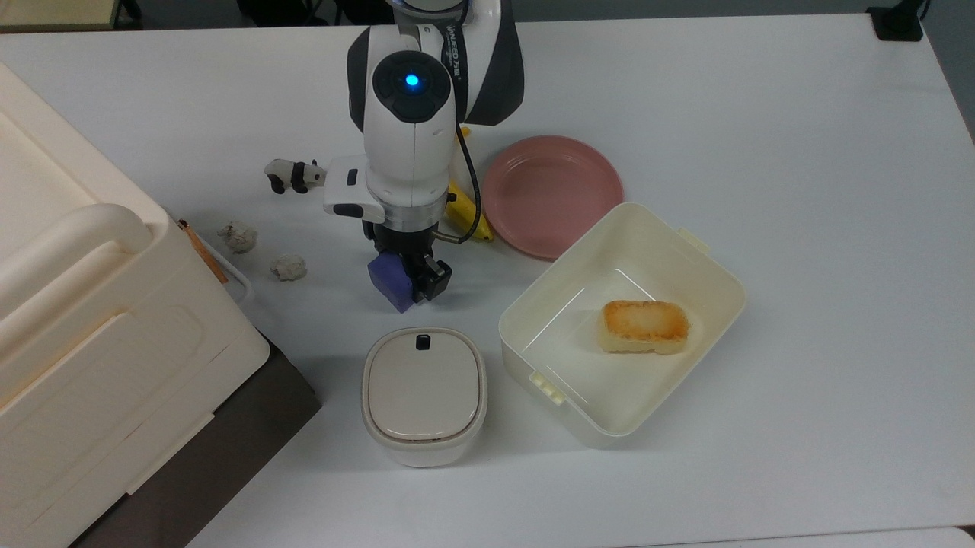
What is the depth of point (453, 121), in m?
0.62
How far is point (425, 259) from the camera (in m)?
0.79
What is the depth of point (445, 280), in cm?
80.8
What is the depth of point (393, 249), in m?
0.77
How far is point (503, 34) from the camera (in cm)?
67.7
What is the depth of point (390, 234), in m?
0.74
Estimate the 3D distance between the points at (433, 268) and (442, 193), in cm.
12.2
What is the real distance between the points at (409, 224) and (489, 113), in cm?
14.2
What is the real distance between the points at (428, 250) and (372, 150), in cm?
18.3
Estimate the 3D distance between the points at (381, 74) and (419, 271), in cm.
29.1
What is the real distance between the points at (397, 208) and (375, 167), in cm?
5.2
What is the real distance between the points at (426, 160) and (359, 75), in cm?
11.1
